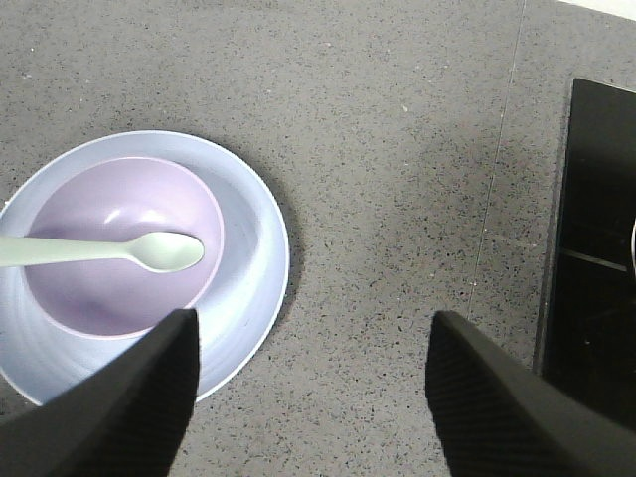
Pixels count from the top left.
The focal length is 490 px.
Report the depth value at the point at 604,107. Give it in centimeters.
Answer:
48 centimeters.
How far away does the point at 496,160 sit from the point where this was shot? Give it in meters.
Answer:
0.45 meters.
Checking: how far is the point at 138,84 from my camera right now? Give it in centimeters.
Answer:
47 centimeters.
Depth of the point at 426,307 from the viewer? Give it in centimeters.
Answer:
39 centimeters.
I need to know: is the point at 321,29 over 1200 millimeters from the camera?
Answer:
Nope.
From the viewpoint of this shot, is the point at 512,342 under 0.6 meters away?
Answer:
Yep.
